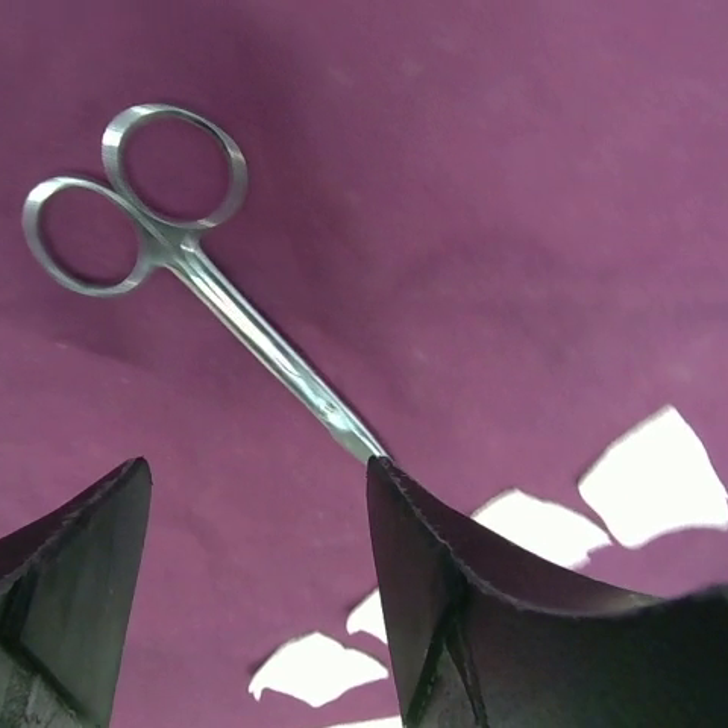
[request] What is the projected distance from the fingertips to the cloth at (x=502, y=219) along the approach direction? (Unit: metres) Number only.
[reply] 0.052
